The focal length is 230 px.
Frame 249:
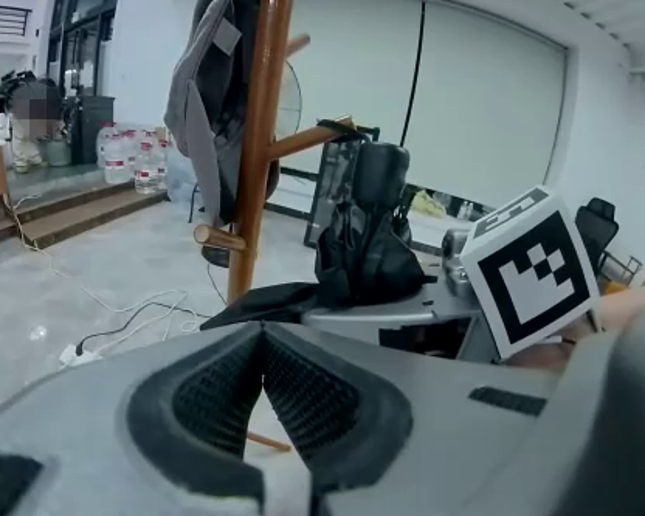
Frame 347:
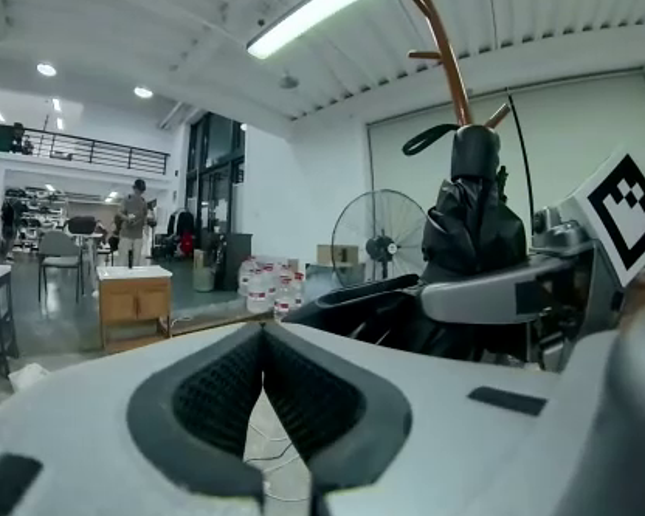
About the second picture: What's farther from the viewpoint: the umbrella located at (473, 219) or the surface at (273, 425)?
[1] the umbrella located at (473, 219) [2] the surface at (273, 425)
2

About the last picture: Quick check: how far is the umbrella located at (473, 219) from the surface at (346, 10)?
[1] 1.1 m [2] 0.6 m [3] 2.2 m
3

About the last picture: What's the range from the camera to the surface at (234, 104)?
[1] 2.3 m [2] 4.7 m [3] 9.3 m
1

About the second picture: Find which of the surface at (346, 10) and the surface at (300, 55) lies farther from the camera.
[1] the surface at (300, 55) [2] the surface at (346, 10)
1

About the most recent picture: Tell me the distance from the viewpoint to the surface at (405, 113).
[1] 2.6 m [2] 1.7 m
1

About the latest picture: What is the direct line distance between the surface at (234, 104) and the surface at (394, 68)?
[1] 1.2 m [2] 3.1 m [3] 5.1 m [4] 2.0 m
4

